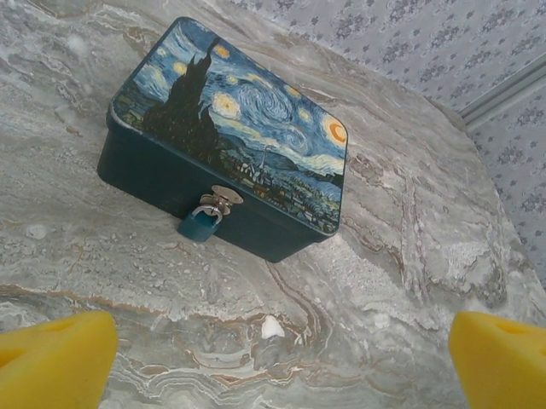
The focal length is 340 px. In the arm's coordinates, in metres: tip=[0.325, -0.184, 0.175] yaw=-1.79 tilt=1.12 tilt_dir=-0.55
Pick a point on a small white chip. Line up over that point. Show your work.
Small white chip: at (272, 326)
Going straight down, the gripper lands at: (140, 378)
Error right in the picture ≈ 0.095 m
Error up in the picture ≈ 0.044 m
Picture right, in the arm's axes = (cos(yaw), sin(yaw)) = (cos(-1.79), sin(-1.79)) = (-0.217, -0.976)
Picture up, in the arm's axes = (-sin(yaw), cos(yaw)) = (0.976, -0.217)
Move = error right × picture right + error up × picture up = 0.095 × (-0.217, -0.976) + 0.044 × (0.976, -0.217) = (0.022, -0.102) m
Goal = tip + move = (0.325, -0.184) + (0.022, -0.102) = (0.347, -0.286) m
Distance to move = √(0.022² + (-0.102)²) = 0.104 m
Lined up before the move (within 0.02 m)? 0.104 ≥ 0.02, so no
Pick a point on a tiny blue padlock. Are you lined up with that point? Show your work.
Tiny blue padlock: at (198, 223)
Going straight down, the gripper lands at: (140, 378)
Error right in the picture ≈ 0.013 m
Error up in the picture ≈ 0.102 m
Picture right, in the arm's axes = (cos(yaw), sin(yaw)) = (cos(-1.79), sin(-1.79)) = (-0.217, -0.976)
Picture up, in the arm's axes = (-sin(yaw), cos(yaw)) = (0.976, -0.217)
Move = error right × picture right + error up × picture up = 0.013 × (-0.217, -0.976) + 0.102 × (0.976, -0.217) = (0.097, -0.035) m
Goal = tip + move = (0.325, -0.184) + (0.097, -0.035) = (0.422, -0.219) m
Distance to move = √(0.097² + (-0.035)²) = 0.103 m
Lined up (within 0.02 m)? 0.103 ≥ 0.02, so no
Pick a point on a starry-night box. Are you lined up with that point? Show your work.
Starry-night box: at (243, 119)
Going straight down, the gripper lands at: (140, 378)
Error right in the picture ≈ 0.018 m
Error up in the picture ≈ 0.165 m
Picture right, in the arm's axes = (cos(yaw), sin(yaw)) = (cos(-1.79), sin(-1.79)) = (-0.217, -0.976)
Picture up, in the arm's axes = (-sin(yaw), cos(yaw)) = (0.976, -0.217)
Move = error right × picture right + error up × picture up = 0.018 × (-0.217, -0.976) + 0.165 × (0.976, -0.217) = (0.157, -0.053) m
Goal = tip + move = (0.325, -0.184) + (0.157, -0.053) = (0.482, -0.237) m
Distance to move = √(0.157² + (-0.053)²) = 0.166 m
Lined up (within 0.02 m)? 0.166 ≥ 0.02, so no
